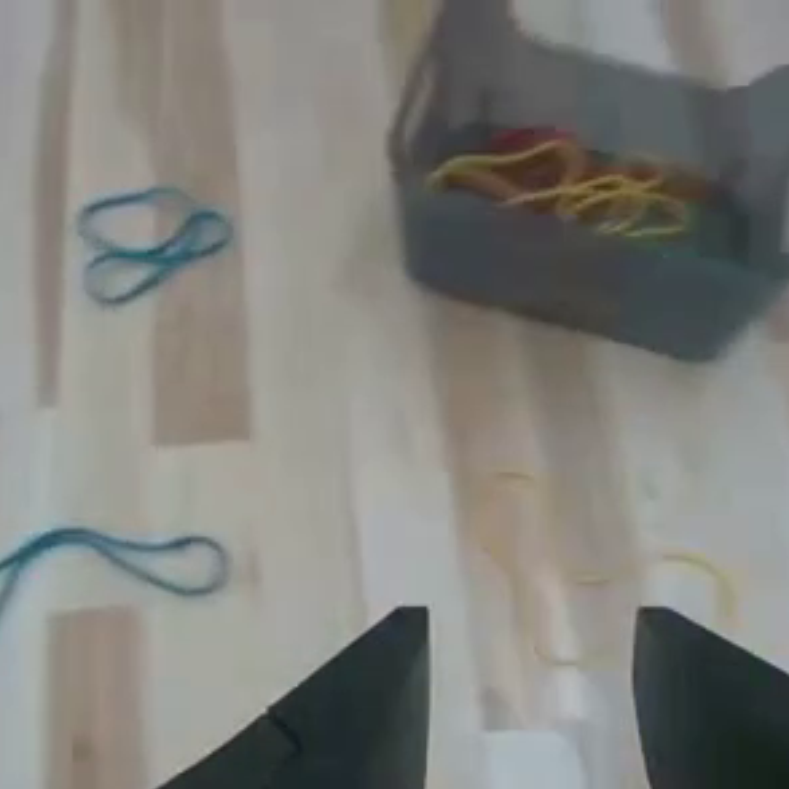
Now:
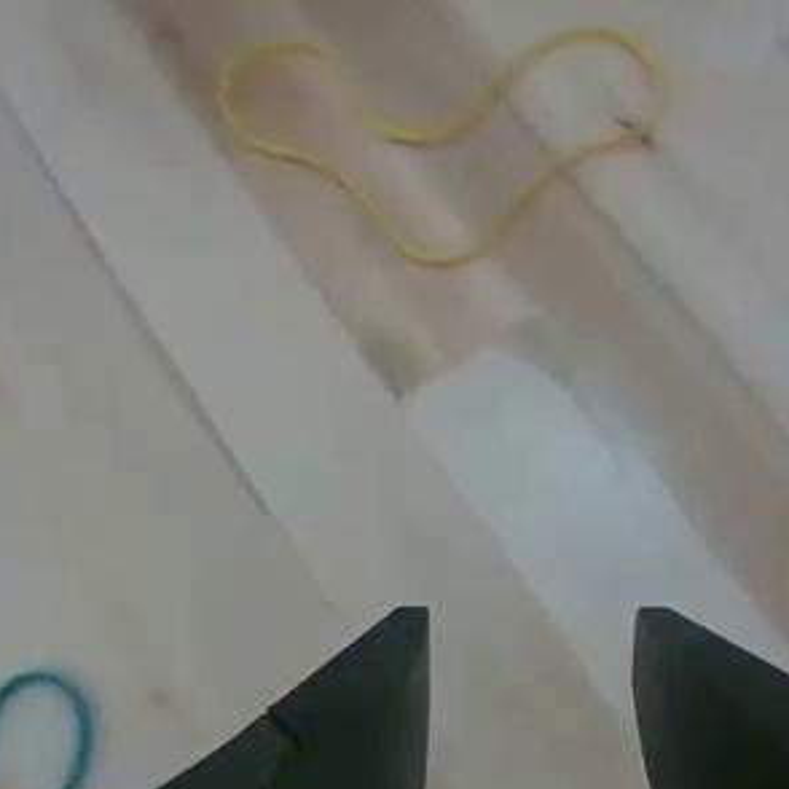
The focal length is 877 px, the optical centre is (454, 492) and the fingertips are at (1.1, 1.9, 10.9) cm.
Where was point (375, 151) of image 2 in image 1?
[545, 573]
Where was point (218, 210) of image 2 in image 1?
[436, 562]
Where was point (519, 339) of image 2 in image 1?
[574, 730]
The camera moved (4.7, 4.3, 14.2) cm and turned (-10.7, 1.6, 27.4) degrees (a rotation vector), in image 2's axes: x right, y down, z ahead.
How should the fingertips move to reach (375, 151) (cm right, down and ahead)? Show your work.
Same point in image 1: (545, 573)
Lens distortion: small
Without the rotation = (545, 573) rotated by (10.7, -1.6, -27.4) degrees = (510, 370)
Disparity in y = 370 - 151 = 219 px
Pixels from centre = 370 - 492 = -122 px
Depth = (focal length × move down - pixels from centre × move ahead) / disparity = (877 × 4.3 - (-122) × 14.2) / 219 = (3771.1 - (-1732.4)) / 219 = 5503.5 / 219 = 25.1 cm
Right of the camera = (x - centre x) × depth / focal length = (375 - 454) × 25.1 / 877 = -2.3 cm
Down from the camera = (y - centre y) × depth / focal length = (151 - 492) × 25.1 / 877 = -9.8 cm
Offset = (right, down, depth) - fingertips = (-2.3, -9.8, 25.1) - (1.1, 1.9, 10.9) = (-3.4, -11.7, 14.2) cm
Between the fingers? no
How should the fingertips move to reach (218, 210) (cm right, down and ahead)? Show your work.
Same point in image 1: (436, 562)
Lens distortion: small
Without the rotation = (436, 562) rotated by (10.7, -1.6, -27.4) degrees = (408, 410)
Disparity in y = 410 - 210 = 200 px
Pixels from centre = 410 - 492 = -82 px
Depth = (focal length × move down - pixels from centre × move ahead) / disparity = (877 × 4.3 - (-82) × 14.2) / 200 = (3771.1 - (-1164.4)) / 200 = 4935.5 / 200 = 24.7 cm
Right of the camera = (x - centre x) × depth / focal length = (218 - 454) × 24.7 / 877 = -6.6 cm
Down from the camera = (y - centre y) × depth / focal length = (210 - 492) × 24.7 / 877 = -7.9 cm
Offset = (right, down, depth) - fingertips = (-6.6, -7.9, 24.7) - (1.1, 1.9, 10.9) = (-7.7, -9.8, 13.8) cm
Between the fingers? no
